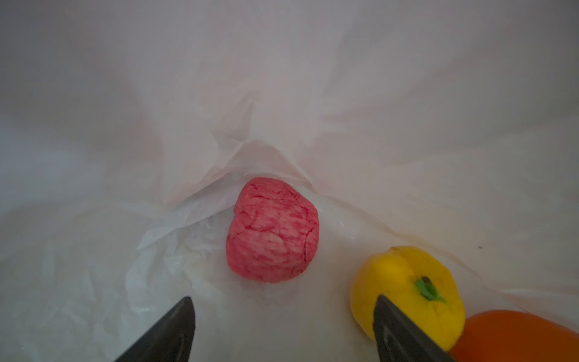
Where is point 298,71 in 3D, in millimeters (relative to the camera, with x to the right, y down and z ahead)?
(20, -148, 272)

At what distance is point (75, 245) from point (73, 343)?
0.191ft

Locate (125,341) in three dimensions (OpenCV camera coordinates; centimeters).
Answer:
(-9.7, 8.7, 12.3)

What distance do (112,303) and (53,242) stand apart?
6.0 cm

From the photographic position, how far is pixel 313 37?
0.263 metres

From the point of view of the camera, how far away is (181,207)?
177 millimetres

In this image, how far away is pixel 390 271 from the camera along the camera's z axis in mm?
129

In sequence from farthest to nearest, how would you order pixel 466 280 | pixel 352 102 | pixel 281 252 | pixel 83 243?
pixel 352 102 > pixel 466 280 > pixel 83 243 > pixel 281 252

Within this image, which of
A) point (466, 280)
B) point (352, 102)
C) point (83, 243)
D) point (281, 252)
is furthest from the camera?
point (352, 102)

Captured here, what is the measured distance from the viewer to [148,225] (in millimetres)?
162

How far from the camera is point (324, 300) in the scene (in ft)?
0.514

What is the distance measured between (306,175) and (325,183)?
0.084 ft

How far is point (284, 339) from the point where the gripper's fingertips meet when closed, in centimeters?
6.4

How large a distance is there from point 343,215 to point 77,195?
0.780ft

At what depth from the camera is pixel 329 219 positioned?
20.9 cm

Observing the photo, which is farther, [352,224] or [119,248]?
[352,224]

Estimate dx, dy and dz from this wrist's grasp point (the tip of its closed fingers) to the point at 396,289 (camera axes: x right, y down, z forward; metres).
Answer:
(0.068, 0.006, 0.028)

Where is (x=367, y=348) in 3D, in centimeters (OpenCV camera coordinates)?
(6.0, 10.7, 14.6)

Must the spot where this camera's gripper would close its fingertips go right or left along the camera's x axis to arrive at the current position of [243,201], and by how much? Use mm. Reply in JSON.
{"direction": "left", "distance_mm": 27}

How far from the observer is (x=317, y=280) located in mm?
164

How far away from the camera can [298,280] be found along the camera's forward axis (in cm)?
16.0

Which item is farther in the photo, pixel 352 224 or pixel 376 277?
pixel 352 224

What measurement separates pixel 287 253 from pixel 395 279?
0.228ft

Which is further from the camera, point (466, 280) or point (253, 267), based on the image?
point (466, 280)

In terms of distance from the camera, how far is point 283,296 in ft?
0.500

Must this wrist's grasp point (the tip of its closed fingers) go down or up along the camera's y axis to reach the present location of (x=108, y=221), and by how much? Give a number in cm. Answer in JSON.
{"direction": "up", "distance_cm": 2.8}

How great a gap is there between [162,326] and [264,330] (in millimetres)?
85
